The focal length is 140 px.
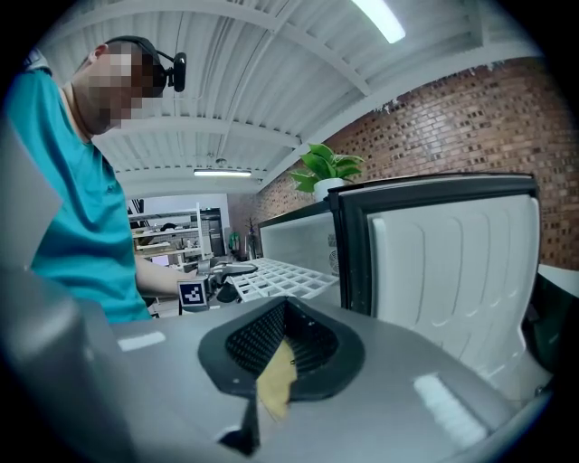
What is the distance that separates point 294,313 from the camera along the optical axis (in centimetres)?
9.0

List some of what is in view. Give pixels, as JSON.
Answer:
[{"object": "fridge door", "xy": [452, 263]}, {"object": "shelf", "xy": [276, 276]}]

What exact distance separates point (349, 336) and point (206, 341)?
66 millimetres

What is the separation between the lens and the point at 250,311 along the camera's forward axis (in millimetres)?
76

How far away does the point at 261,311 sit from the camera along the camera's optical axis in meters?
0.078

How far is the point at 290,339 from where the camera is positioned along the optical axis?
0.303 feet

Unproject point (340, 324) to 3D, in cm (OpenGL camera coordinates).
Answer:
(2.9, -5.1, -6.3)

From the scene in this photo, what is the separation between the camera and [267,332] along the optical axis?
0.256 ft

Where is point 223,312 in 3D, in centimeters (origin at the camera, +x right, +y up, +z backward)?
(-3.9, -5.2, -7.4)

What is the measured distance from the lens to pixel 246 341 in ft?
0.200

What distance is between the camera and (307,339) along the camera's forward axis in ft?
0.246

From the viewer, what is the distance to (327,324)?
2.53 inches
